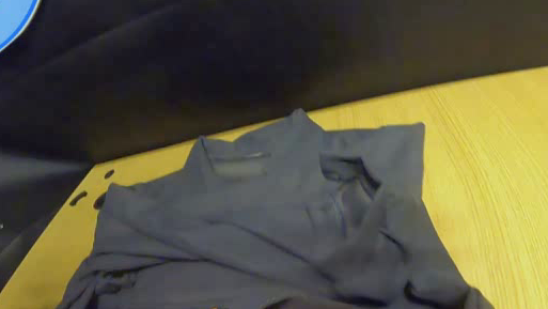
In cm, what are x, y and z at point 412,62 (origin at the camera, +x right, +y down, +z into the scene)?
(19.2, -14.2, 42.6)

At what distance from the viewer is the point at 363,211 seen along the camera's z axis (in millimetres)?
304

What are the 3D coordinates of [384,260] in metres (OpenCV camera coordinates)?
(0.093, 0.097, 0.259)

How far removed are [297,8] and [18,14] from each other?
372mm

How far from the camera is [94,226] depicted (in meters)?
0.495

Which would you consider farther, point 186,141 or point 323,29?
point 186,141

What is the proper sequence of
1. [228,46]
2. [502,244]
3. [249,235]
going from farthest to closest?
[228,46] > [249,235] > [502,244]

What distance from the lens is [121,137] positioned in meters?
0.581

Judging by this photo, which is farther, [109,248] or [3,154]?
[3,154]

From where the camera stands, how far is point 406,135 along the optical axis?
15.28 inches

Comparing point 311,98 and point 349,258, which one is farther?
point 311,98

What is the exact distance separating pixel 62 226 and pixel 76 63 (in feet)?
1.118

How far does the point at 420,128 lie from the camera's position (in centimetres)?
38.9

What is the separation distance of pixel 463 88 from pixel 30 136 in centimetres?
78.0

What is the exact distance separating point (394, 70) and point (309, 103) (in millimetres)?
140

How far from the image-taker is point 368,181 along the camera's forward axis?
0.353 metres

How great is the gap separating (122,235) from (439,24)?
0.484 m

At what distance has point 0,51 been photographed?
1.239ft

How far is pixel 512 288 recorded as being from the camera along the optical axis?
0.203 meters

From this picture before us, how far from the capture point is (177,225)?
0.347 metres

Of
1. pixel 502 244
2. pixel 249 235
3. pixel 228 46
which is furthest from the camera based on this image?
pixel 228 46

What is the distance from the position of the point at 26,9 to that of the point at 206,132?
368 mm

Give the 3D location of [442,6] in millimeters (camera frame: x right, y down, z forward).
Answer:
(212, -204, 346)
